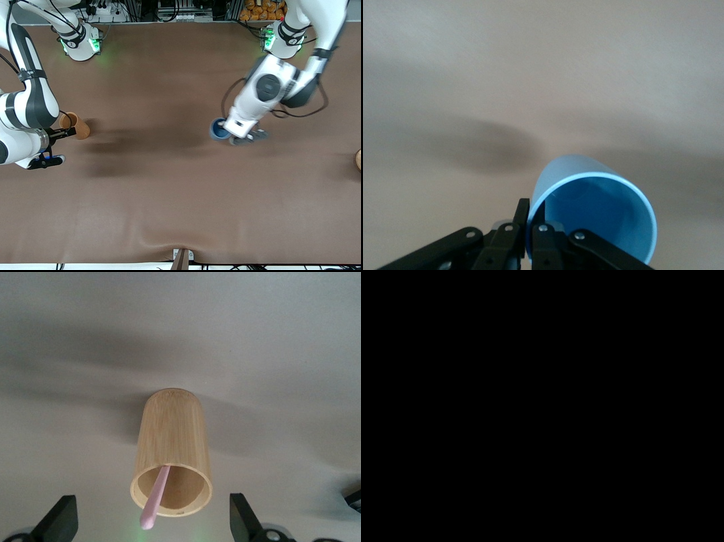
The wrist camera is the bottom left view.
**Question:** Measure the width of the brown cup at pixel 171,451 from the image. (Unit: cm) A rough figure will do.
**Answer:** around 8 centimetres

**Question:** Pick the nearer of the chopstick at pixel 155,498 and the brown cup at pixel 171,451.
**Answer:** the chopstick

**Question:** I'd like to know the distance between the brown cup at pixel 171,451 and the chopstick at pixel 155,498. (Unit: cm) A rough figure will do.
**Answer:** around 5 centimetres

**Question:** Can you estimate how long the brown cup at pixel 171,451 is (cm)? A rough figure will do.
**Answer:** around 15 centimetres

